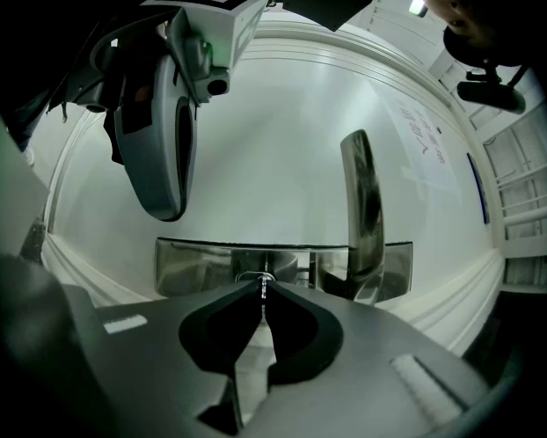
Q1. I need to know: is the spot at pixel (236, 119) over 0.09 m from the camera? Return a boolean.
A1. True

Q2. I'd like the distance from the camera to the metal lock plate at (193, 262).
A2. Roughly 0.133 m.

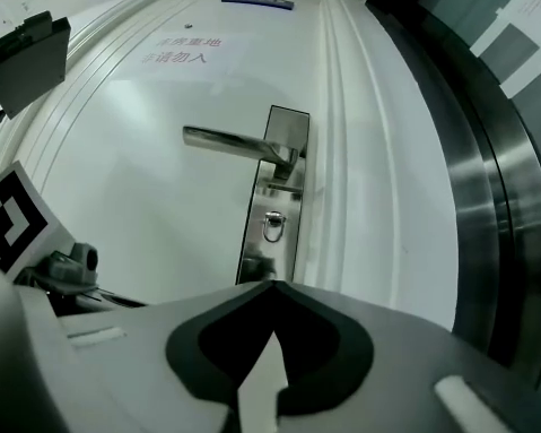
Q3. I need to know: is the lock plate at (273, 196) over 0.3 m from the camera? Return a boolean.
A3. False

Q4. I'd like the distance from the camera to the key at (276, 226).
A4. Roughly 0.214 m.

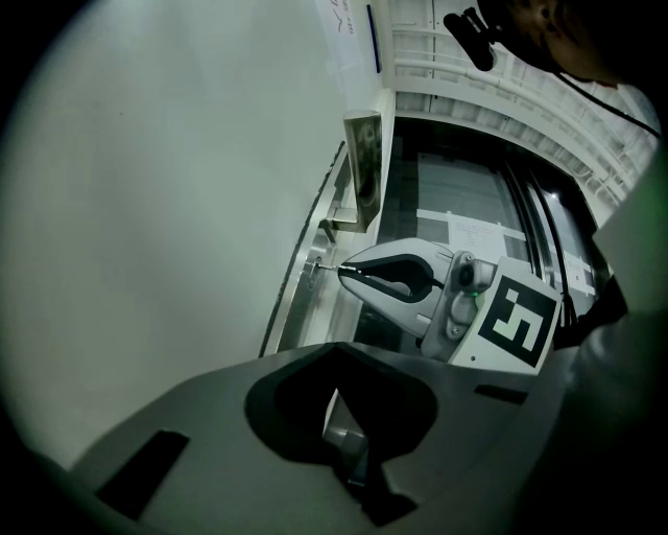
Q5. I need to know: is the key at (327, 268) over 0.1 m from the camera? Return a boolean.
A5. True

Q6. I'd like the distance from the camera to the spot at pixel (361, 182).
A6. Roughly 0.127 m.

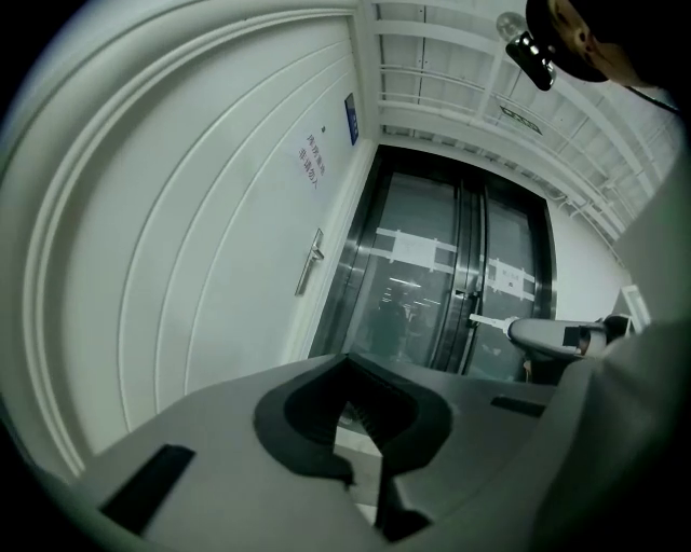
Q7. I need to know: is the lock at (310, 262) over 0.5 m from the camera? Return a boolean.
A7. True

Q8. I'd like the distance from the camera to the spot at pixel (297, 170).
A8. Roughly 0.478 m.

